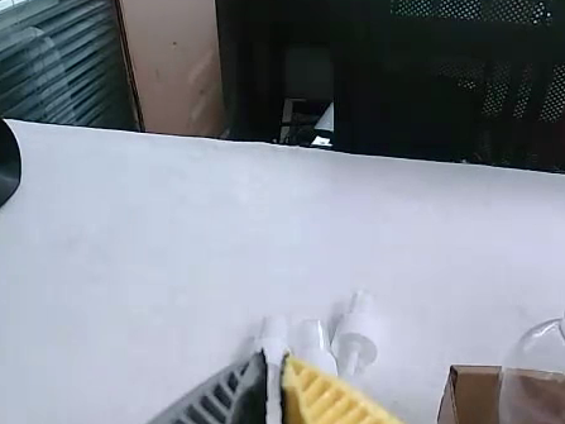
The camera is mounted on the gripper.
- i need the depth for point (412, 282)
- 36.1 cm
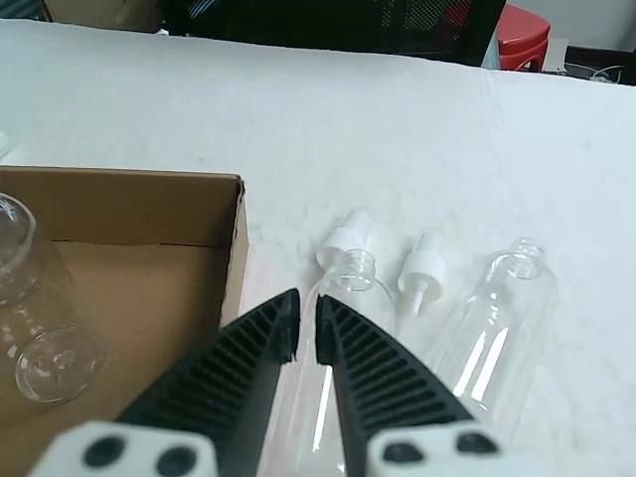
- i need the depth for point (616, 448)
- 21.5 cm
